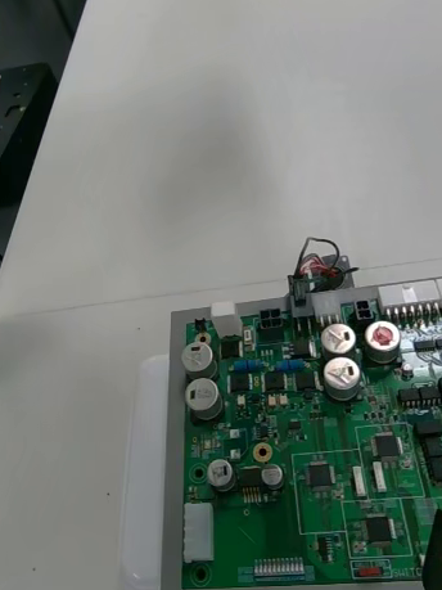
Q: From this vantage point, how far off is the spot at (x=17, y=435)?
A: Approximately 0.447 metres.
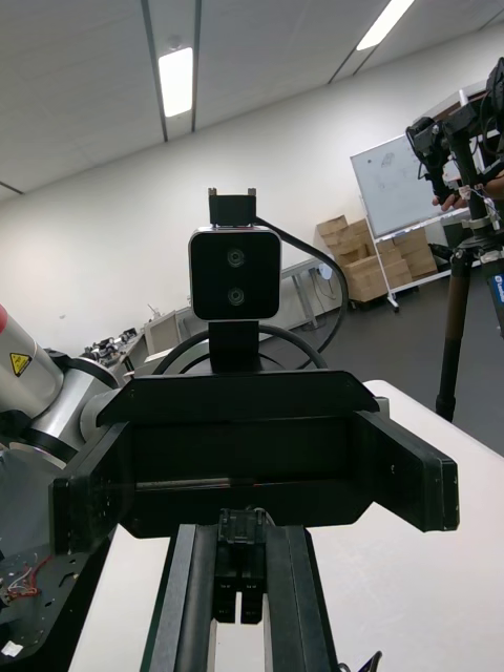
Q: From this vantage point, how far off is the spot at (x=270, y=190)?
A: Approximately 5.002 metres.
